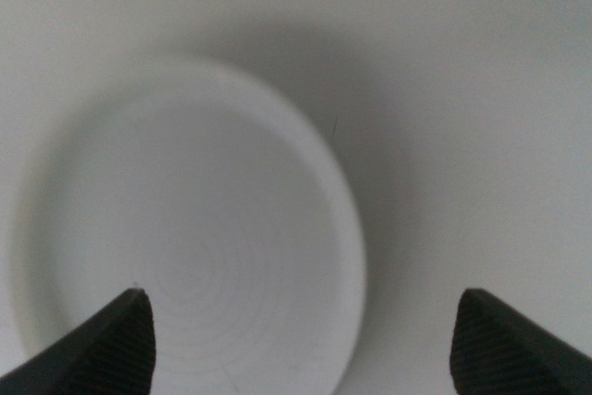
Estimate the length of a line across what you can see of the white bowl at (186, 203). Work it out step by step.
Real size ≈ 18.1 cm
Edge pixels: (18, 226), (359, 226)
Size in pixels = 359 - 18 = 341 px
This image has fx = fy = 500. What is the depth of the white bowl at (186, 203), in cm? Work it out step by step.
Distance = focal length · real size / size in pixels = 500 · 18.1 / 341 = 26.5 cm
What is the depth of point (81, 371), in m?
0.081
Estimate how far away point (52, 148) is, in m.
0.276
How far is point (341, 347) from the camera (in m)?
0.229
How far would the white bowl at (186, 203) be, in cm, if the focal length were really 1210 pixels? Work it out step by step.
Distance = focal length · real size / size in pixels = 1210 · 18.1 / 341 = 64.2 cm
